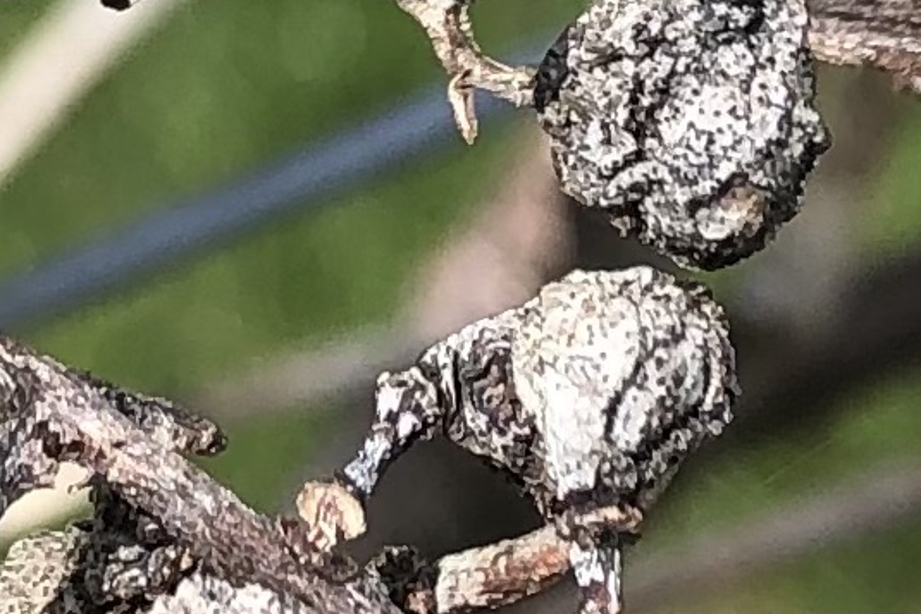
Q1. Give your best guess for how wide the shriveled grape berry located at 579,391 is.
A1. 1.0 cm

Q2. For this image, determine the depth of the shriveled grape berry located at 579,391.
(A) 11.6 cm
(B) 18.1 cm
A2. (A) 11.6 cm

